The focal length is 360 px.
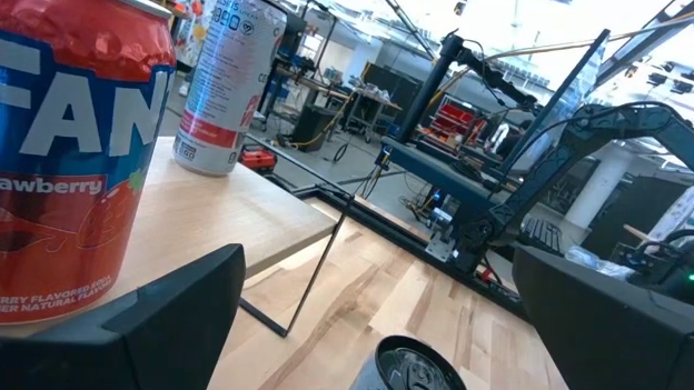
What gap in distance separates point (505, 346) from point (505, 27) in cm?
458.2

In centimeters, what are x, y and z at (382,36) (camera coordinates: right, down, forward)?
(46.2, -209.8, 475.3)

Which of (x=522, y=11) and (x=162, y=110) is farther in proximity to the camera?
(x=522, y=11)

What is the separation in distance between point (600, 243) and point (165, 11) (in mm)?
5018

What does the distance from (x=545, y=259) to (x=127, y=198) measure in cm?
14.5

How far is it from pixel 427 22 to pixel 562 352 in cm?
524.3

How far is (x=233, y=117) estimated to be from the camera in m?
0.310

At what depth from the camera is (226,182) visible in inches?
12.92

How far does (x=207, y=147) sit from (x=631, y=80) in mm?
5191

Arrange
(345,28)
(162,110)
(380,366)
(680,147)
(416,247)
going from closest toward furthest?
(162,110) < (380,366) < (680,147) < (416,247) < (345,28)

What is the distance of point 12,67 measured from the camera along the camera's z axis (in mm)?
97

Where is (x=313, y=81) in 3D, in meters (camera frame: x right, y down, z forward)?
(-0.398, -1.331, 4.237)

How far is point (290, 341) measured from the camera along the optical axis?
1.303 feet

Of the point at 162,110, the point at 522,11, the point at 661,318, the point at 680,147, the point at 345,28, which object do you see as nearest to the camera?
the point at 661,318

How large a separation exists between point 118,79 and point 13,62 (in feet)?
0.078

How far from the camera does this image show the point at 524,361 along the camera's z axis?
56.9 cm

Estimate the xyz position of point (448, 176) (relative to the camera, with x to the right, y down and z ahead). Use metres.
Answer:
(0.314, -0.058, 1.114)

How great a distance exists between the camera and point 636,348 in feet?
0.221

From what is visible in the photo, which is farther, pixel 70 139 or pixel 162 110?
pixel 162 110

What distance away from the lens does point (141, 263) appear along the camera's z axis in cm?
19.1

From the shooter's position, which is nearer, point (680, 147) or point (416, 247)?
point (680, 147)

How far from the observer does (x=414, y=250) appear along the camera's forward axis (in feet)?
2.579

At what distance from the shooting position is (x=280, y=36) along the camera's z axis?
310 mm
